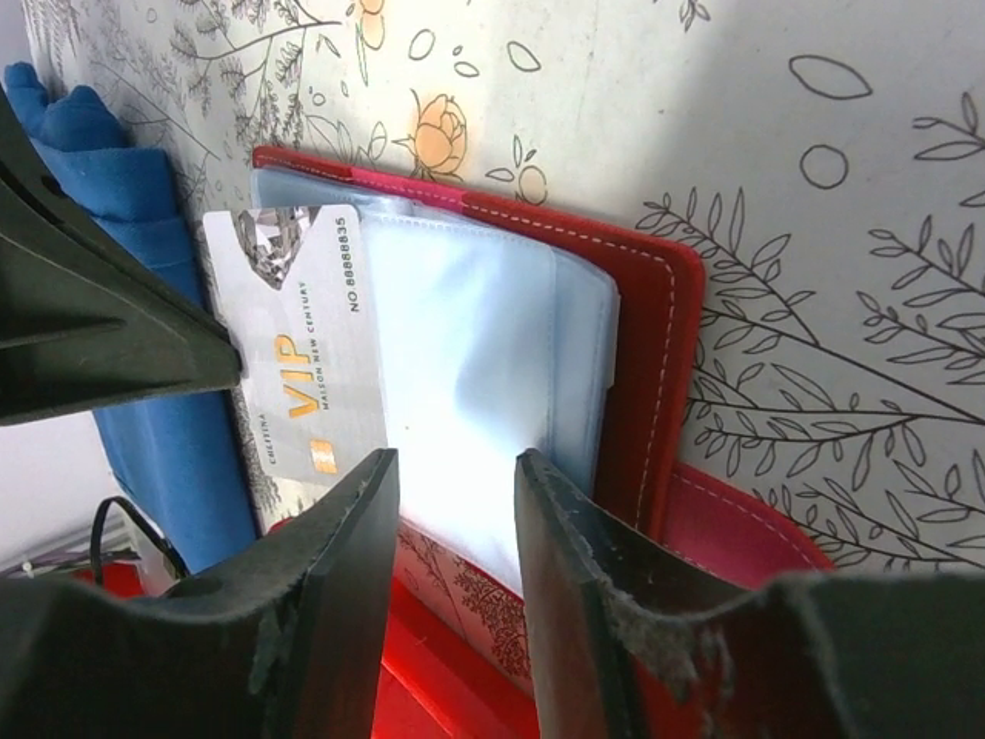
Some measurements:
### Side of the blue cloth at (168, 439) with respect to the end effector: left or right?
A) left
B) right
A)

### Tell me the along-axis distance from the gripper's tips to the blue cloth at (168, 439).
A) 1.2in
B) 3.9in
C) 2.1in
B)

